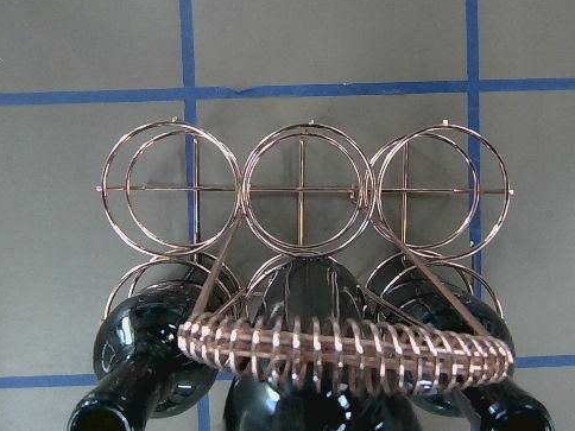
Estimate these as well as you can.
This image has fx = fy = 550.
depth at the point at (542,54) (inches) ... 17.9
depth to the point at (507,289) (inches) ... 18.4
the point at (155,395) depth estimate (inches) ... 9.8
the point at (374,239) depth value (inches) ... 18.3
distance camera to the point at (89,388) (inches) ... 18.7
